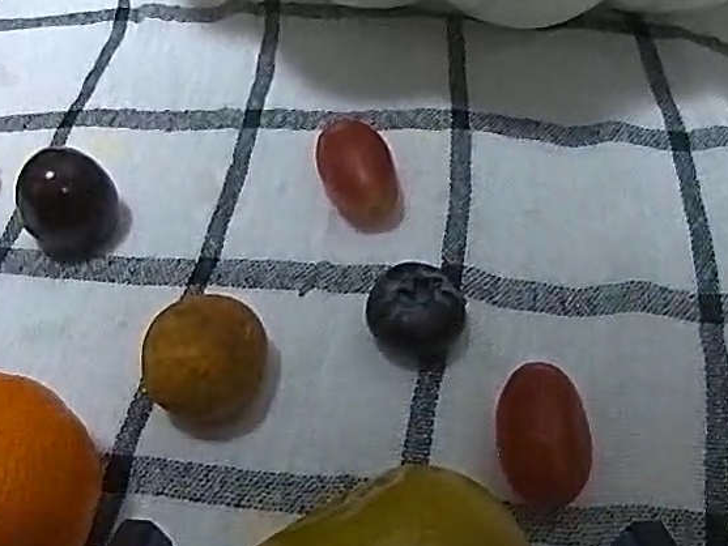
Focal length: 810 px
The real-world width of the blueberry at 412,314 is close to 21 millimetres.
